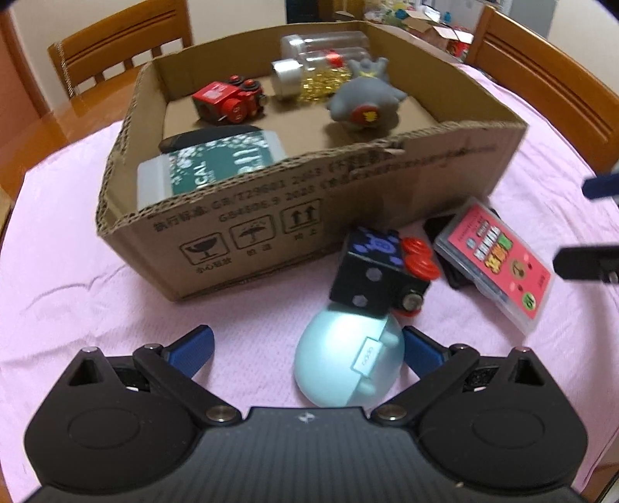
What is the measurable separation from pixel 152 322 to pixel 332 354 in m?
0.11

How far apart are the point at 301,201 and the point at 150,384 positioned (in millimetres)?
94

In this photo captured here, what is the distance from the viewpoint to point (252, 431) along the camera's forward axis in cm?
5.2

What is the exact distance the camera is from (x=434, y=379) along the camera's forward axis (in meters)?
0.07

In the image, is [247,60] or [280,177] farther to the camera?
[247,60]

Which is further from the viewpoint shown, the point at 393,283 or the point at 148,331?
the point at 148,331

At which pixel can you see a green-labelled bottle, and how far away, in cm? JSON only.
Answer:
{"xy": [216, 165], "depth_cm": 13.8}

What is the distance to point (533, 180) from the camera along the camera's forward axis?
0.704ft

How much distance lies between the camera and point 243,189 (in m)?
0.10

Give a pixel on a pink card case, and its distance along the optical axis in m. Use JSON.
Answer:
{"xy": [498, 263], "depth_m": 0.150}

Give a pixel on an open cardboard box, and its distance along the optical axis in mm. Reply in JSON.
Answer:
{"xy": [309, 217], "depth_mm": 137}

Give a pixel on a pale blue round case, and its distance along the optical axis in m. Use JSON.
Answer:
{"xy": [348, 360], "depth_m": 0.124}

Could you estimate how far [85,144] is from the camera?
0.25 metres

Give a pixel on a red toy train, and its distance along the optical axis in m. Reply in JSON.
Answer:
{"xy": [228, 102], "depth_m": 0.204}

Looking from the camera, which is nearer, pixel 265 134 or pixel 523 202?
pixel 265 134

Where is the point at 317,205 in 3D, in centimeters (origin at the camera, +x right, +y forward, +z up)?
(0.5, 13.1, 2.6)

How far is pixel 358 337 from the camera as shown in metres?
0.13

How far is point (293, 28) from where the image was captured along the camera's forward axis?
23.9 cm

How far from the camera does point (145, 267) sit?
120mm

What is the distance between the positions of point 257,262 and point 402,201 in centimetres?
8.8

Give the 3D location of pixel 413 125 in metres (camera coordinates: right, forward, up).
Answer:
(0.093, 0.218, 0.117)

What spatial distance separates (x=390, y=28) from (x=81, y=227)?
66.7cm
